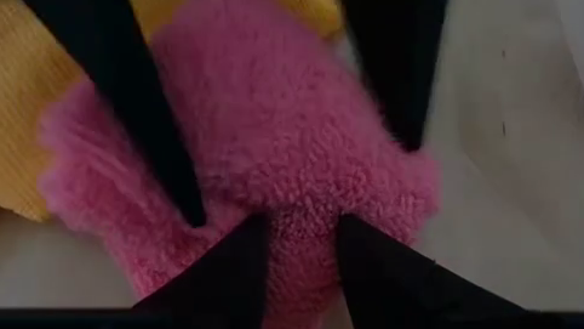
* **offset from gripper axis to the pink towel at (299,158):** Left by 0.3 cm and up by 2.3 cm.
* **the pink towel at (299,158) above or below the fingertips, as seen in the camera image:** Above.
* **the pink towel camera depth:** 10.2 cm.
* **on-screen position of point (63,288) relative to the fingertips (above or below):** Below.
